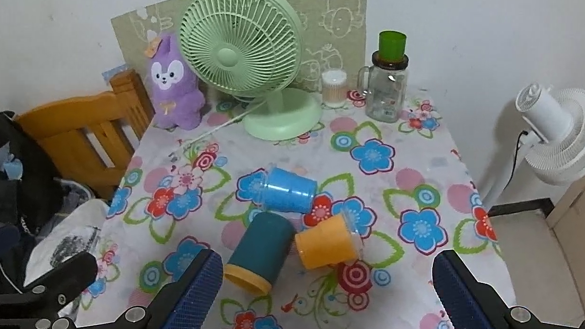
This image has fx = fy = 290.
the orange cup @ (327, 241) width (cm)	8.1
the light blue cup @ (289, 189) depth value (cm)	43.1
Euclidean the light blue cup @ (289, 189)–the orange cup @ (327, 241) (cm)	10.5
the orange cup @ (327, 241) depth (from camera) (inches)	14.5
